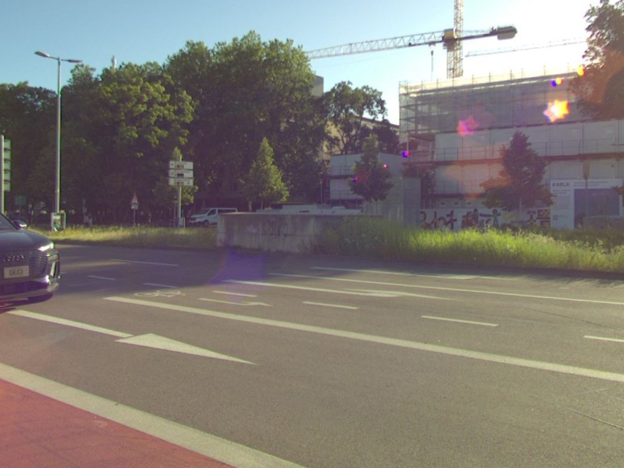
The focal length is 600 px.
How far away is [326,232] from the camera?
16772 mm

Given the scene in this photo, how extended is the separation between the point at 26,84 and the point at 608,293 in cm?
8056

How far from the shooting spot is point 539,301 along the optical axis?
357 inches

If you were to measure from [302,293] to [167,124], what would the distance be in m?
61.6

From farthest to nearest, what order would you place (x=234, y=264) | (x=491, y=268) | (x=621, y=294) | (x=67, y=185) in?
(x=67, y=185) > (x=234, y=264) > (x=491, y=268) > (x=621, y=294)

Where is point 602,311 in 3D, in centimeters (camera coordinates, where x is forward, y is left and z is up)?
(816, -384, -98)

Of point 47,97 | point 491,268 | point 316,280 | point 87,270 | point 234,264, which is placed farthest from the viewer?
point 47,97

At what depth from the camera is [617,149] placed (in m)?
45.4

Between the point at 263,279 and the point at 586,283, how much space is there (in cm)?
601

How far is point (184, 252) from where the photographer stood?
63.4ft

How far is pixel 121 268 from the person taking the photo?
48.7ft

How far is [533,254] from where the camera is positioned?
13.1 m

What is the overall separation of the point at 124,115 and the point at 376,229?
5226 centimetres

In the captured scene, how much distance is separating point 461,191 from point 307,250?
3917 cm

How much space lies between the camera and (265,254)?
56.2 ft

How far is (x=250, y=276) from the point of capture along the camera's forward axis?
508 inches

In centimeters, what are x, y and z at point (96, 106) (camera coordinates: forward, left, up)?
(6021, 2214, 1262)

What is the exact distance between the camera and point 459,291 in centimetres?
1004

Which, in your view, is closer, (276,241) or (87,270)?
(87,270)

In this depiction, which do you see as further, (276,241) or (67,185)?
(67,185)

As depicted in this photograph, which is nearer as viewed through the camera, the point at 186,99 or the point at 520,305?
the point at 520,305

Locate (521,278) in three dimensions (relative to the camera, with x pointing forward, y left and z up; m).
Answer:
(11.79, -4.02, -0.82)

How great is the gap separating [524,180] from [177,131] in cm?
4465
